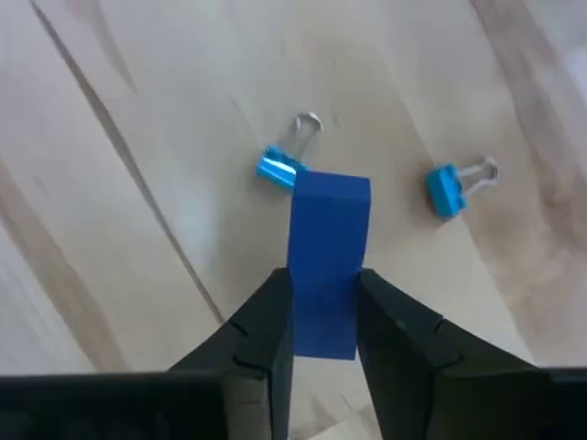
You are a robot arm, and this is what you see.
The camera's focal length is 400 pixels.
Query: Let me check the distance from point (437, 269) to the blue rectangular block at (330, 264).
A) 5.1 cm
B) 3.4 cm
C) 2.2 cm
Result: A) 5.1 cm
Query: Depth ordering question: point (64, 213) in front of the blue rectangular block at (330, 264) relative to the camera?
A) Yes
B) No
Result: B) No
Query: how far away is point (471, 113) from point (443, 142)
In cm, please.
Result: 1.3 cm
Query: How far apart are point (64, 213) and point (389, 91) in real space, point to point?
A) 15.9 cm
B) 11.0 cm
Result: B) 11.0 cm
